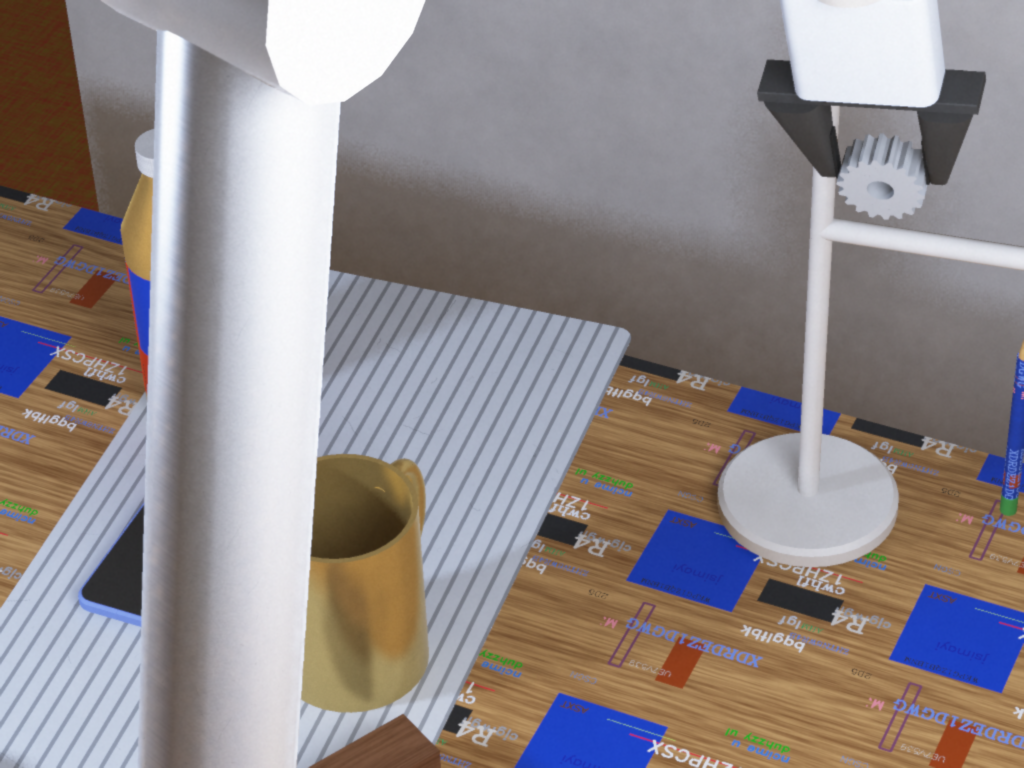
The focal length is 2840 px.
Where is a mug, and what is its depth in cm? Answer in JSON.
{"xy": [368, 591], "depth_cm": 145.0}
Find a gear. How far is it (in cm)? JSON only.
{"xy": [883, 176], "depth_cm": 124.5}
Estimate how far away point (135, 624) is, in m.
1.56
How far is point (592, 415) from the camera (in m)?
1.68
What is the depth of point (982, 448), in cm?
207.3
